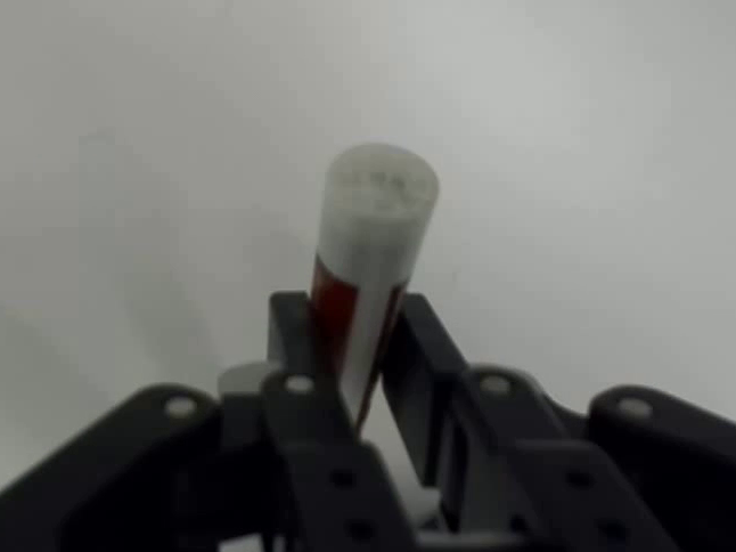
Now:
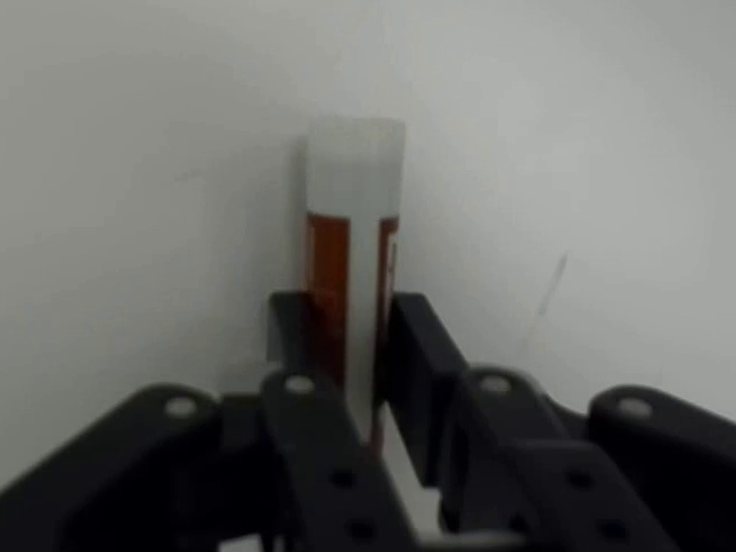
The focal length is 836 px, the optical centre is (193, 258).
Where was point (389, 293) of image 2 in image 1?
moved
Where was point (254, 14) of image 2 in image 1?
[144, 11]
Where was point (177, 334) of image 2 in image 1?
[100, 249]
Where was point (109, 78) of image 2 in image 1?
[40, 62]
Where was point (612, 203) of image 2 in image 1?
[416, 143]
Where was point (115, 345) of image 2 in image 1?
[56, 258]
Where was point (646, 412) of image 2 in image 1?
on the gripper
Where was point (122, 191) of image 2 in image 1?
[54, 145]
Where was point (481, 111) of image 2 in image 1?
[316, 78]
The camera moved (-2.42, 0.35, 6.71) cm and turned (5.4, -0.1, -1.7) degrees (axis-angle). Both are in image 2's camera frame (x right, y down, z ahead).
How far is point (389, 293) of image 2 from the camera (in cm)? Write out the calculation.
Same point in image 1: it moved, so can't triangulate
Depth ~ 16.2 cm
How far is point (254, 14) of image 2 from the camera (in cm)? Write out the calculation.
Same point in image 1: (144, 11)
Lens distortion: small
Corrected for the turn = (144, 11) rotated by (-5.4, 0.1, 1.7) degrees = (153, 93)
Shift in x = 153 - 254 = -101 px
Pixels from centre = 153 - 193 = -40 px
Depth = (focal length * move right - pixels from centre * move ahead) / shift = (836 * (-2.42) - (-40) * 6.71) / (-101) = (-2023.12 - (-268.4)) / (-101) = -1754.72 / (-101) = 17.4 cm
